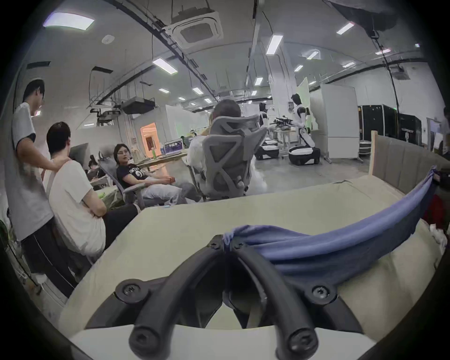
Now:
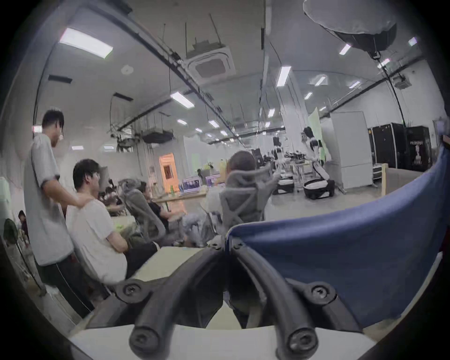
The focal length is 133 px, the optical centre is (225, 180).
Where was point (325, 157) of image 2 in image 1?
[312, 126]
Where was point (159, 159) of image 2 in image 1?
[140, 130]
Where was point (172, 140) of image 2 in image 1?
[154, 110]
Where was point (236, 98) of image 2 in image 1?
[222, 65]
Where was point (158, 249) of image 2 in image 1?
[139, 212]
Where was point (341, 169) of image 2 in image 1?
[328, 138]
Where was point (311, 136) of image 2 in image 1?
[298, 103]
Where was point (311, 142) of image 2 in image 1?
[298, 109]
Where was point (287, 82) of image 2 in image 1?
[278, 51]
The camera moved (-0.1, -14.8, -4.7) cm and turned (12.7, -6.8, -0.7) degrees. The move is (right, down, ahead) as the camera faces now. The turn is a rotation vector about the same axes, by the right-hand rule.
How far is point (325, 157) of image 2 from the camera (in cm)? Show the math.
Same point in image 1: (312, 126)
Lens distortion: too large to triangulate
Depth by eye ≈ 273.5 cm
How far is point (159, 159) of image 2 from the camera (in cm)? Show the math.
Same point in image 1: (140, 130)
Lens distortion: too large to triangulate
Depth by eye ≈ 730.1 cm
